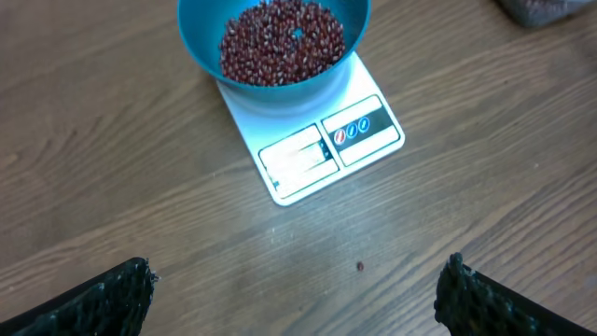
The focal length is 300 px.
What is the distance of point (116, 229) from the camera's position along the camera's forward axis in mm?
320

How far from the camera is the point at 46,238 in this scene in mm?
320

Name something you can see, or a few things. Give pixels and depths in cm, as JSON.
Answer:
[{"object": "bowl", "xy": [197, 42], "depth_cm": 28.0}, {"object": "scale", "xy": [298, 159], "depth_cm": 31.2}]

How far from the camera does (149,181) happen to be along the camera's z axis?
0.33 metres

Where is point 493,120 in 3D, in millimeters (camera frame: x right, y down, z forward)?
(215, -53, 334)

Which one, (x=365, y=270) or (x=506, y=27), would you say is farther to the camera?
(x=506, y=27)

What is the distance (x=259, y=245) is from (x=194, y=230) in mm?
71

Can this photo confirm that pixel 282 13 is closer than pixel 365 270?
No

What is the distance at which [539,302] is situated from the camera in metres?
0.29

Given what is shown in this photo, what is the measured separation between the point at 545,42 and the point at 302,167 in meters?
0.33

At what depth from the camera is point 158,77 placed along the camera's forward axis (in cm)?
36.3

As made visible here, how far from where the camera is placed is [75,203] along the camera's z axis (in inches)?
12.93

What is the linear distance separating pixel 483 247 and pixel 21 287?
0.47 metres

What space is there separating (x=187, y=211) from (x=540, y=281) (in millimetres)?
361

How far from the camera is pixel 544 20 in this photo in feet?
1.10

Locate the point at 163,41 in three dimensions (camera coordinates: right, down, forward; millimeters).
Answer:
(-170, -159, 376)

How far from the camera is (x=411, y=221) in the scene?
0.31 m

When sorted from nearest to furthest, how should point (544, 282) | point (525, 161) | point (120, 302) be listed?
point (120, 302)
point (544, 282)
point (525, 161)
